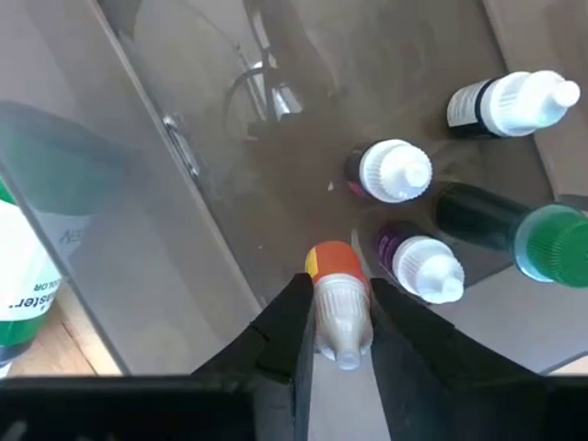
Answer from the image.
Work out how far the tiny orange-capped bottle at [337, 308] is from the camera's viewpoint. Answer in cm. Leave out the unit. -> 9.1
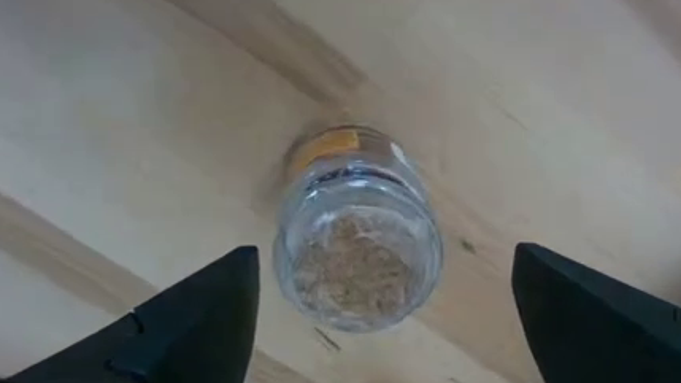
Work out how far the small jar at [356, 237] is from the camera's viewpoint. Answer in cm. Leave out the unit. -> 10.9
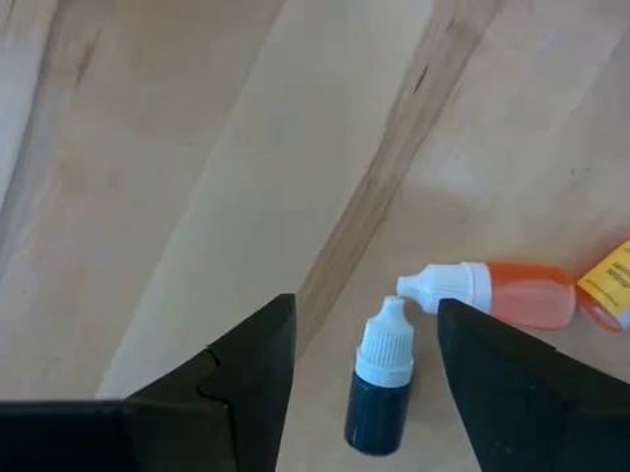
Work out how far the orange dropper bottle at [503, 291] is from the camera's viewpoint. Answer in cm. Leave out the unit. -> 11.6
